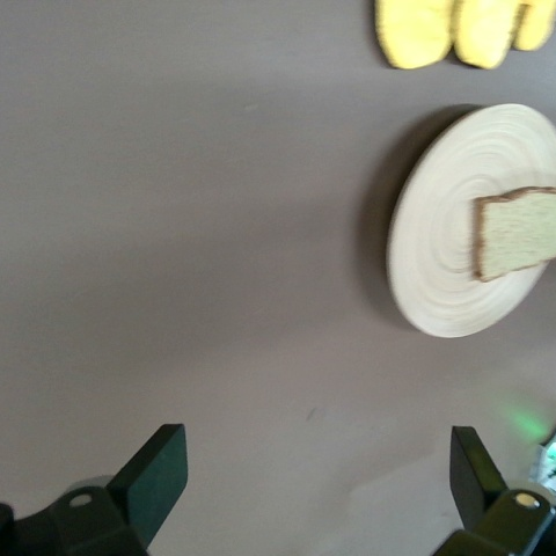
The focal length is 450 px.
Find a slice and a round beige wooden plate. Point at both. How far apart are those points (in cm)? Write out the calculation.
Slice: at (524, 225), depth ≈ 59.7 cm
Round beige wooden plate: at (500, 150), depth ≈ 54.9 cm
Gap in the image plane ≈ 9.8 cm
Depth gap = 59.7 - 54.9 = 4.8 cm
Straight-line distance = sqrt(gap in the image plane^2 + depth gap^2) = sqrt(9.8^2 + 4.8^2) = 10.9 cm
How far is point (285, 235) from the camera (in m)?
0.467
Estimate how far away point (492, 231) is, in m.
0.583
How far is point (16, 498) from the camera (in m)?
0.421
